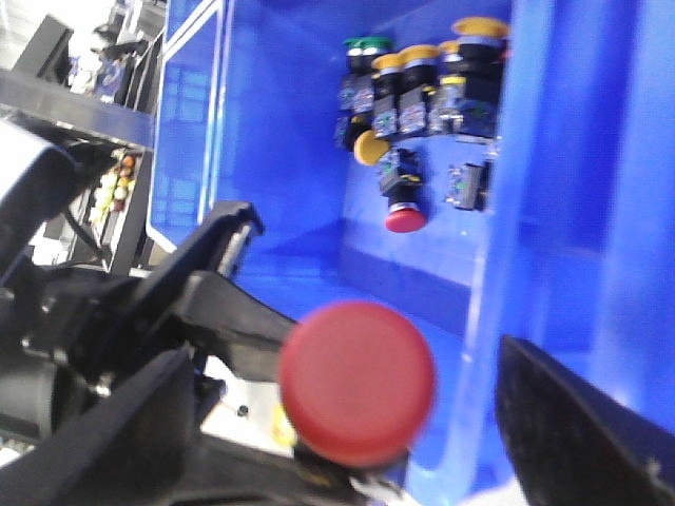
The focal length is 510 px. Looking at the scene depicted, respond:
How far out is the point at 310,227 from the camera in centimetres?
61.0

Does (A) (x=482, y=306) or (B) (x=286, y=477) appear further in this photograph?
(A) (x=482, y=306)

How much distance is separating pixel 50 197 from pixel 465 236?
32.3cm

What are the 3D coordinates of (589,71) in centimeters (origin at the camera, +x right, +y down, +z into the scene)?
(8.5, -5.9, 17.8)

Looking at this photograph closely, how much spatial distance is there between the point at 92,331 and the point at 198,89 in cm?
82.5

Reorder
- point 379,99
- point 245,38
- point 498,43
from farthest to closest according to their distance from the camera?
point 245,38 > point 379,99 > point 498,43

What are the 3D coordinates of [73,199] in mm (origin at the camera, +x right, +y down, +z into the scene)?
(-92, -14, 178)

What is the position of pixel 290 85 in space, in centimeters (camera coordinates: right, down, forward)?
(-5.8, -17.7, 58.6)

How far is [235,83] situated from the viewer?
0.559 m

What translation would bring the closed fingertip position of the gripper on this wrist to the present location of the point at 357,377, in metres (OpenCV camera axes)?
(0.003, 0.000, 0.003)

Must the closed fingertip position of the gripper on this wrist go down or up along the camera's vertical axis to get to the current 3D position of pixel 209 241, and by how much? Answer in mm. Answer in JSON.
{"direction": "up", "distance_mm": 32}

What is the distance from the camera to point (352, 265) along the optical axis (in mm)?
590

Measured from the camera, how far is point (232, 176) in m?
0.565

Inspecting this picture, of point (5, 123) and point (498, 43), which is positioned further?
point (498, 43)

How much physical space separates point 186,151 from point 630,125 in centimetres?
85.8

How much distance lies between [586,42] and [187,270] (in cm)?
16.3

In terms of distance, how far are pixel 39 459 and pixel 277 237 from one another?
20.55 inches

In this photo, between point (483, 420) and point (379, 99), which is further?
point (379, 99)

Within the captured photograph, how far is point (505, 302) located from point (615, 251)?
49 mm

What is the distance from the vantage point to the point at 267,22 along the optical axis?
1.834 ft

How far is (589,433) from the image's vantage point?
0.079 metres

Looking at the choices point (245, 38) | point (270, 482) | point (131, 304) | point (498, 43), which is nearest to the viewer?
point (270, 482)

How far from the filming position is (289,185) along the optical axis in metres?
0.595

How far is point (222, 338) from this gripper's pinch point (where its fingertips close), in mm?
75

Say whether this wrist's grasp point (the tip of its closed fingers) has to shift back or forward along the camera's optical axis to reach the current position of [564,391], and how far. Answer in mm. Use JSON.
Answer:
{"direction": "back", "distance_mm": 28}

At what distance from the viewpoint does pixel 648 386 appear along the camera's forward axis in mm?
140

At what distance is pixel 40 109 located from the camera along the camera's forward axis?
84.0 centimetres
